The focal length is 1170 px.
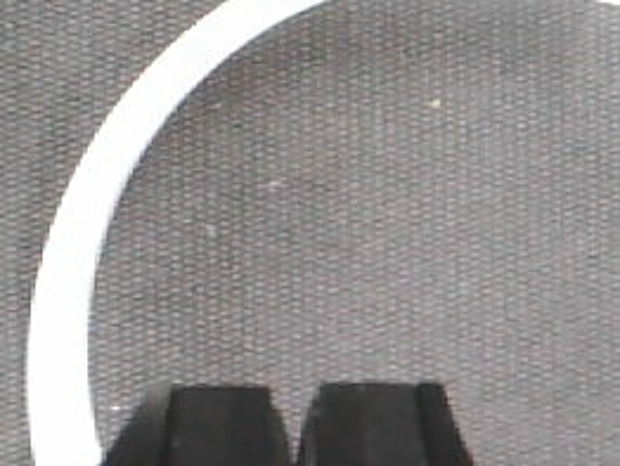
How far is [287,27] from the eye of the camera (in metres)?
0.23

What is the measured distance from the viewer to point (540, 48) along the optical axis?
0.763 ft

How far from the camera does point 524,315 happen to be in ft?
0.78

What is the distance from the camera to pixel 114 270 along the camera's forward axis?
23.0 cm

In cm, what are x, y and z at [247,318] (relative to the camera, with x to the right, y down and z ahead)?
(-1.3, 1.7, 23.3)

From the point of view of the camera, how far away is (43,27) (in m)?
0.22

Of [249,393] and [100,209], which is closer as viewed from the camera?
[249,393]

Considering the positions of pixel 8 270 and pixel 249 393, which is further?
pixel 8 270

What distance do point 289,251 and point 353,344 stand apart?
0.02m

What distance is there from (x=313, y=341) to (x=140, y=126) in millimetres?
57

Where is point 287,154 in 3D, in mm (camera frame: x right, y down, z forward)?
(-5, -15, 231)

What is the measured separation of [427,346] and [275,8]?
0.07 meters

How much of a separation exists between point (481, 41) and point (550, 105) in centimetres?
1.9

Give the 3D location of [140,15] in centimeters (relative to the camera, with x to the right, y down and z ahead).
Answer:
(-3.3, -4.2, 22.5)

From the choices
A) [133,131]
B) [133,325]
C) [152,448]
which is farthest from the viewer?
[133,325]

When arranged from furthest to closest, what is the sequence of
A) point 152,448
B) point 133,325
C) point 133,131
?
point 133,325 > point 133,131 > point 152,448

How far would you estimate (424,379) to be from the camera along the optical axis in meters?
0.24

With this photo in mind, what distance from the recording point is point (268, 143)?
230 mm

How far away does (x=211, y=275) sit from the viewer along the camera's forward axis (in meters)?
0.23

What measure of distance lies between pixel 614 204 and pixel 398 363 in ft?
0.17

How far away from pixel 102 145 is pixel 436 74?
2.67 inches

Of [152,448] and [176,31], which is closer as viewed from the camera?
[152,448]

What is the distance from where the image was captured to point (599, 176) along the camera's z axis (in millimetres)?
236
